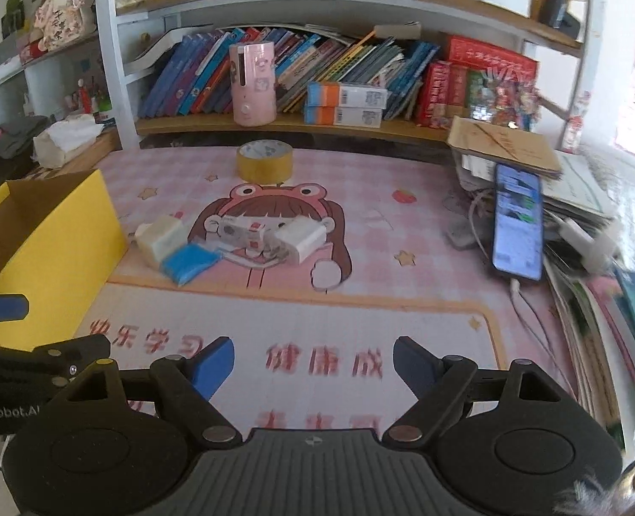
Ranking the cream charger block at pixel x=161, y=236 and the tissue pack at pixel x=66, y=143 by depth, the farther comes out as the tissue pack.
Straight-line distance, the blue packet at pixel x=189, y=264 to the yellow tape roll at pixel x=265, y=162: twenty centimetres.
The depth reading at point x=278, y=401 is twenty-three centimetres.
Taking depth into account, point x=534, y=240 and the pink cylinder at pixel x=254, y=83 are fifty centimetres apart.
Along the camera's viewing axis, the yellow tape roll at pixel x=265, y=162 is forty-five centimetres out.
